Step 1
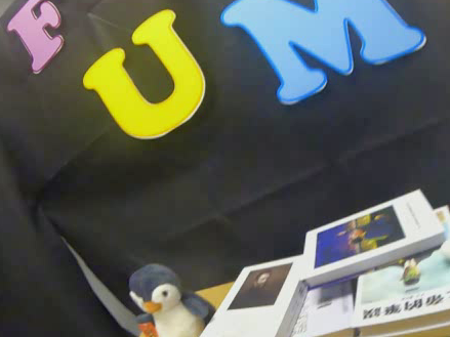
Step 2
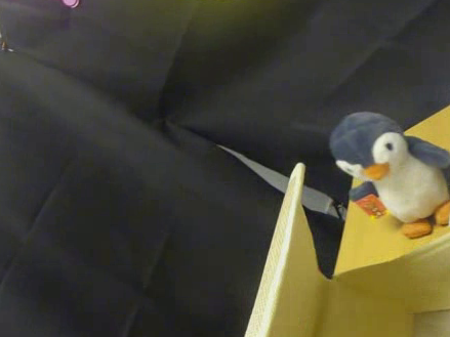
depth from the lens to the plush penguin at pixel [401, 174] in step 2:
413 millimeters.
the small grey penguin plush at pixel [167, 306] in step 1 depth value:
566 millimeters.
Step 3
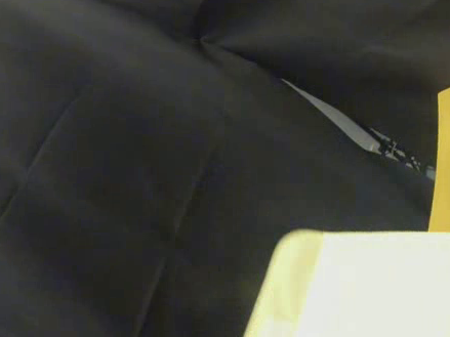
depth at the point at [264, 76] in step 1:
719 millimeters.
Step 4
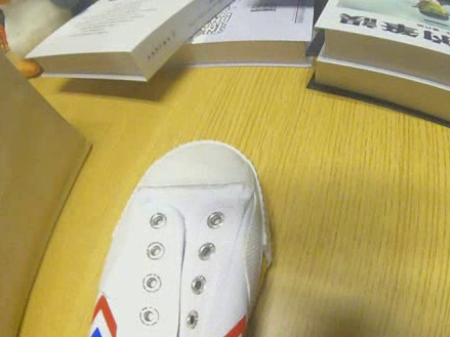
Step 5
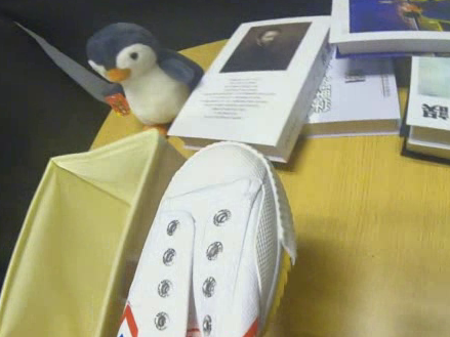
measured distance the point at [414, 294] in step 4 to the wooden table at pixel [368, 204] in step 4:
70 millimeters.
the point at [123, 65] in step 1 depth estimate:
833 millimeters.
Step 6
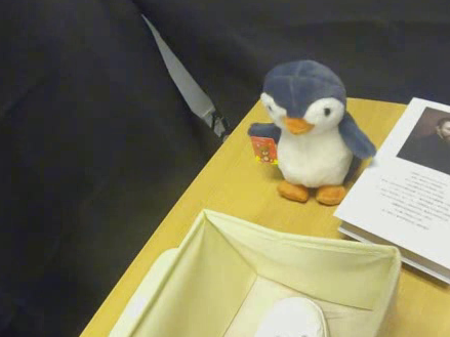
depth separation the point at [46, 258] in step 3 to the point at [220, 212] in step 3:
139 millimeters.
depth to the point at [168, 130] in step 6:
1000 millimeters.
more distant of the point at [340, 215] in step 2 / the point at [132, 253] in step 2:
The point at [340, 215] in step 2.
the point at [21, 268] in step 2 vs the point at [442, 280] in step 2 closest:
The point at [442, 280] in step 2.
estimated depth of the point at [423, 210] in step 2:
423 millimeters.
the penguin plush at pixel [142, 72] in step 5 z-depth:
444 millimeters.
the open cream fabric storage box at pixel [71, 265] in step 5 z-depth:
378 millimeters.
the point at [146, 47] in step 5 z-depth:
423 millimeters.
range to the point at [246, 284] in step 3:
709 millimeters.
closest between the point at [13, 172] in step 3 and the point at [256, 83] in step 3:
The point at [13, 172] in step 3.
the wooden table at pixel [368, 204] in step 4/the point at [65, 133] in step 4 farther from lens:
The point at [65, 133] in step 4.
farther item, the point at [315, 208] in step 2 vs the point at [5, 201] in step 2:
The point at [315, 208] in step 2.
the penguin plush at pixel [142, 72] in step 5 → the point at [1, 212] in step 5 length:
719 millimeters.
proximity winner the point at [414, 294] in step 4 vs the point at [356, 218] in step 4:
The point at [414, 294] in step 4.
